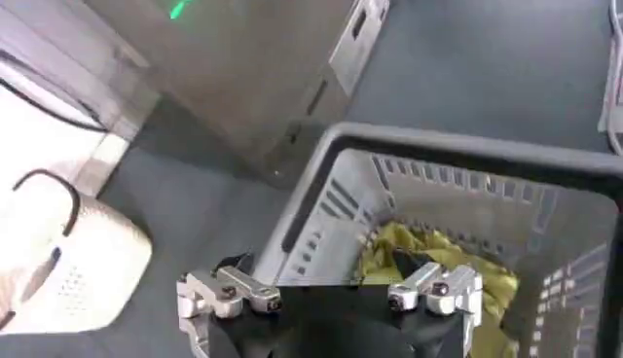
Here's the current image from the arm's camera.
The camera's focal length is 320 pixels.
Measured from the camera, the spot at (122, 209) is 834 millimetres away.
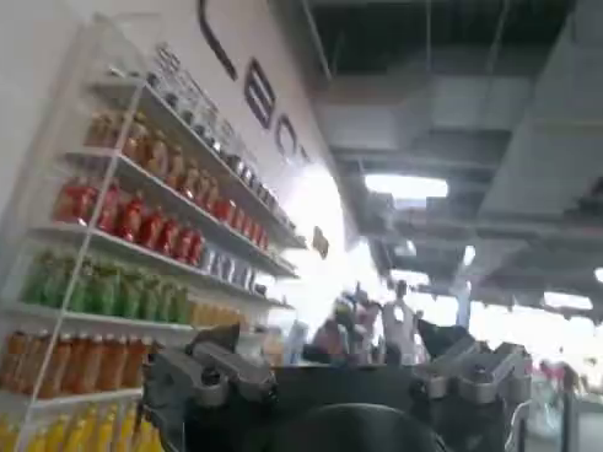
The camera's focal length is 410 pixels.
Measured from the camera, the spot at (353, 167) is 6972 millimetres away.
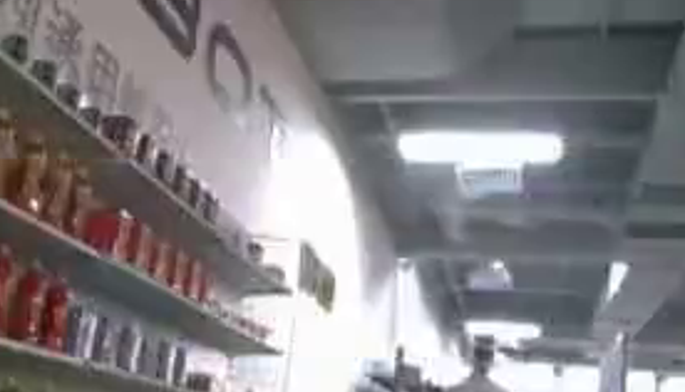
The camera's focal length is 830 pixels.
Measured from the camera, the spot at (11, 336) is 2033 millimetres away.
